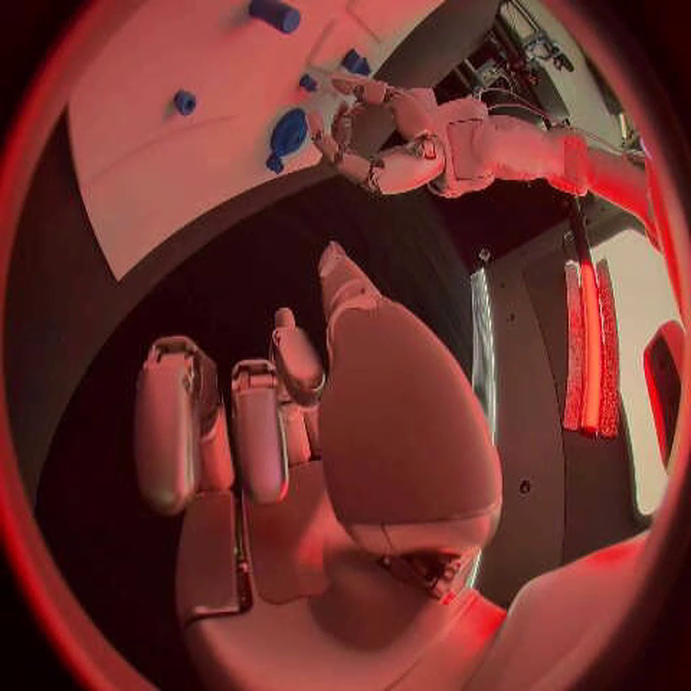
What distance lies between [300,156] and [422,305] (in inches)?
46.29

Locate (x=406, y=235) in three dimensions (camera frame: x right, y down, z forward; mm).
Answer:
(523, -688, 1380)

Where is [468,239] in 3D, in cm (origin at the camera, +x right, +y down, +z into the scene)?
(165.4, -108.4, 203.8)

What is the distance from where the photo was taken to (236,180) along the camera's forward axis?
0.196m

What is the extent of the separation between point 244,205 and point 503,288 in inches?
94.05

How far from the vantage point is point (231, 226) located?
0.908ft

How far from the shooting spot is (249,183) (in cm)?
22.3

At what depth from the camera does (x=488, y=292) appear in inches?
70.48

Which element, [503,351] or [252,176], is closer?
[252,176]

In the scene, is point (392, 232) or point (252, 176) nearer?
point (252, 176)

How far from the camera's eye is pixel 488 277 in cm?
191.1

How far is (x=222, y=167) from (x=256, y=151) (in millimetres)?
51

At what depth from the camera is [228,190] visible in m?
0.197

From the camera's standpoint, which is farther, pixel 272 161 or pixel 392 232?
pixel 392 232

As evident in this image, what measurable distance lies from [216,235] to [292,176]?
0.567 ft

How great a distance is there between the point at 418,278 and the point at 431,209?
116.3cm

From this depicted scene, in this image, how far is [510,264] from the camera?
1.682 meters

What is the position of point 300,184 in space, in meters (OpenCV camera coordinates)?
(-0.089, -0.286, 0.373)

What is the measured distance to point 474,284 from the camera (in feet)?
6.766

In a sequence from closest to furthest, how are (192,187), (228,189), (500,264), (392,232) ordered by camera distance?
(192,187) → (228,189) → (392,232) → (500,264)

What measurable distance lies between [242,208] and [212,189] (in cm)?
10.0

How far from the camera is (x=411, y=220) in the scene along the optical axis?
1496 mm

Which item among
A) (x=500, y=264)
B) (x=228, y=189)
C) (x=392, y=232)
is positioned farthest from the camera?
(x=500, y=264)
